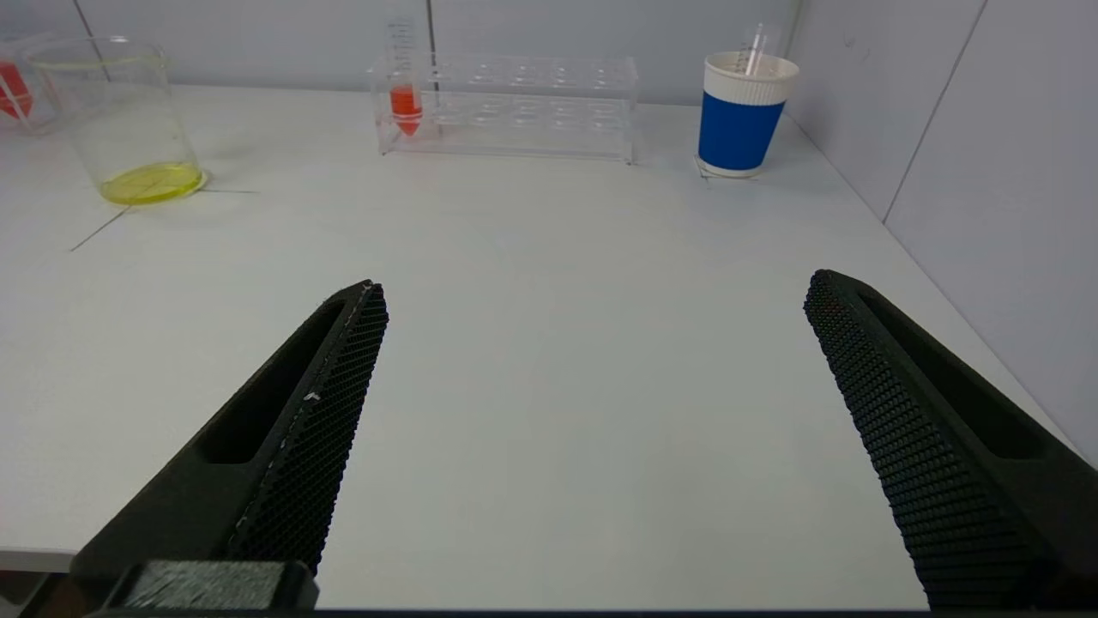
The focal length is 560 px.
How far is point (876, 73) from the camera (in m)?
0.464
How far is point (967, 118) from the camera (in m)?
0.360
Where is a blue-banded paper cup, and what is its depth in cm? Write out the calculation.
Position in the image: (745, 97)
Endpoints: (742, 176), (751, 75)
Span in the image = √((751 − 742)² + (176 − 75)²) = 101 px
True span ≈ 8.9 cm
Distance = focal length × true span ÷ span in the image = 560 × 8.9 ÷ 101 = 49.3 cm
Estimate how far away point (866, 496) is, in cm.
24.7
